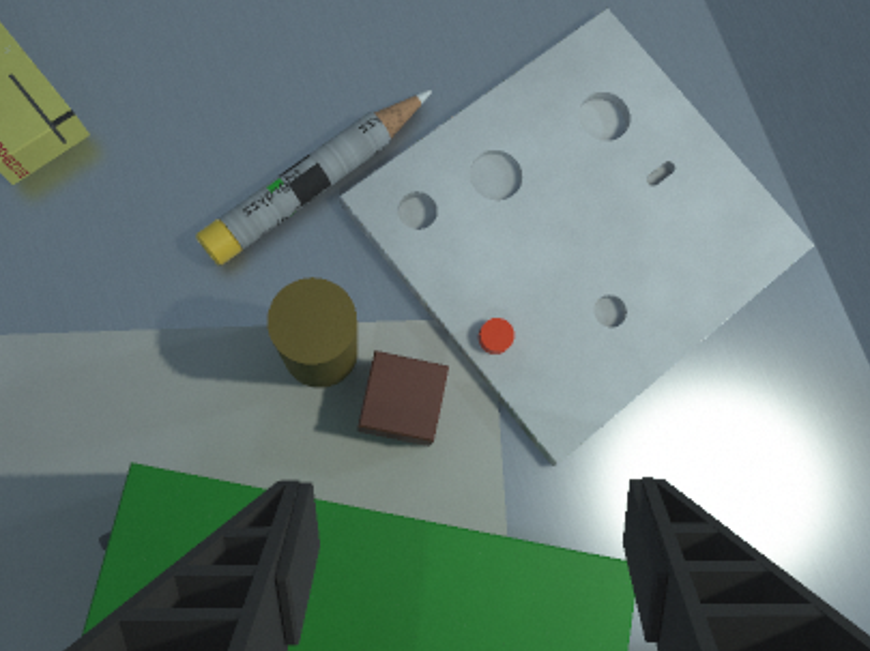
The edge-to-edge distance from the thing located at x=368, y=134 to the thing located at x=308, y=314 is 4 cm.
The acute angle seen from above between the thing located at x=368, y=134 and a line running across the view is 40°.
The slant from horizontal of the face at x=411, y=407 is 0°.
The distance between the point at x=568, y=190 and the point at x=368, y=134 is 9 cm.
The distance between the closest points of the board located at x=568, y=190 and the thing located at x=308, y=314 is 3 cm.
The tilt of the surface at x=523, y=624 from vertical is 90°.
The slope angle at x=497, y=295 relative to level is 0°.
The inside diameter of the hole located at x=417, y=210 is 2 cm.
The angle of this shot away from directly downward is 13°.
